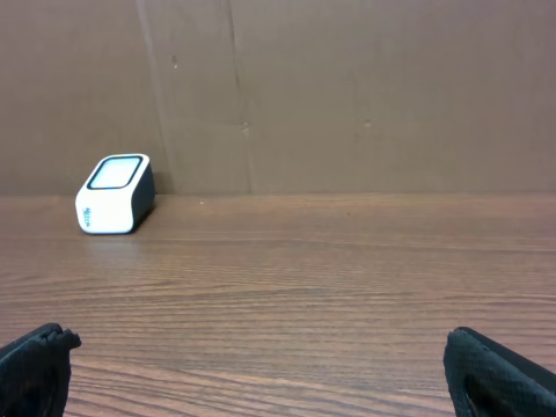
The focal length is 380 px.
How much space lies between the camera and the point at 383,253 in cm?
46.1

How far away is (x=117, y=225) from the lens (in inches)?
21.59

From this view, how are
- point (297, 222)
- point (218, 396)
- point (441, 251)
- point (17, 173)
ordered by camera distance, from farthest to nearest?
1. point (17, 173)
2. point (297, 222)
3. point (441, 251)
4. point (218, 396)

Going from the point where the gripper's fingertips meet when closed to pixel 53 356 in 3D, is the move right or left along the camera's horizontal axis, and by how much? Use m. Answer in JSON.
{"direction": "left", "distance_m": 0.050}

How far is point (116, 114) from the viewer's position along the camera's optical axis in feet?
2.121

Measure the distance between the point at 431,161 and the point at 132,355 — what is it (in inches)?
19.45

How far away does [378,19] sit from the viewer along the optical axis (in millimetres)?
515

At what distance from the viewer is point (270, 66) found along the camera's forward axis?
22.33 inches

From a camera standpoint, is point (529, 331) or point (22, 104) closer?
point (529, 331)

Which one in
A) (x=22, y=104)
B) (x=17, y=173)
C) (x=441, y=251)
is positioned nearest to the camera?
(x=441, y=251)

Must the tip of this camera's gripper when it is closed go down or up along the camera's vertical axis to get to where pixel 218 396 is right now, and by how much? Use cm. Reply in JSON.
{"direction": "down", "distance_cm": 11.4}

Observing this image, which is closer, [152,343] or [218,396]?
[218,396]

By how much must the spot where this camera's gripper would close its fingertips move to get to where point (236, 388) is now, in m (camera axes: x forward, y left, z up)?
(0.205, 0.030, -0.110)

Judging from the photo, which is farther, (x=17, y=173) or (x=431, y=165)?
(x=17, y=173)

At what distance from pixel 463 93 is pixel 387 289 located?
32.2cm

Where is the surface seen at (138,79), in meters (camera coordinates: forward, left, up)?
(0.610, 0.231, 0.213)

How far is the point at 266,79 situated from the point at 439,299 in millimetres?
394

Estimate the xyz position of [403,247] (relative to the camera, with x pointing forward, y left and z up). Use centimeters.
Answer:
(46.9, -15.5, -4.8)

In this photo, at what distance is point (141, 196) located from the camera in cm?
58.2

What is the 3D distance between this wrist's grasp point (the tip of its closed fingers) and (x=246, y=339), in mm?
267

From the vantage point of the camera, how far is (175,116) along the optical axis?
628 mm

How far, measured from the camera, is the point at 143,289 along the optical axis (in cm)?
43.0

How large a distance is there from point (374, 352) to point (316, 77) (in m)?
0.401

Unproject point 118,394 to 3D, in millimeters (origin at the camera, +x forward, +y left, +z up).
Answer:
(301, 130, -152)

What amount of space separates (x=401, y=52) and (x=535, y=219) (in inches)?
11.40

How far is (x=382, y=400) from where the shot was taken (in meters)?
0.281

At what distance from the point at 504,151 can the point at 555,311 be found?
0.955ft
